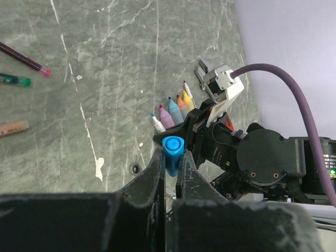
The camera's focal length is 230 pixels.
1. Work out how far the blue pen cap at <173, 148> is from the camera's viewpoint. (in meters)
0.127 meters
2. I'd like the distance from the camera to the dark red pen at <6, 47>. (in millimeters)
271 millimeters
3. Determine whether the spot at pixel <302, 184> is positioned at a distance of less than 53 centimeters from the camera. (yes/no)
yes
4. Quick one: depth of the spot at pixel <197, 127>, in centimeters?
29.7 centimeters
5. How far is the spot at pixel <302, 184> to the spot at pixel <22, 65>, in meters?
0.366 meters
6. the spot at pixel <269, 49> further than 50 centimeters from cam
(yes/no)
yes
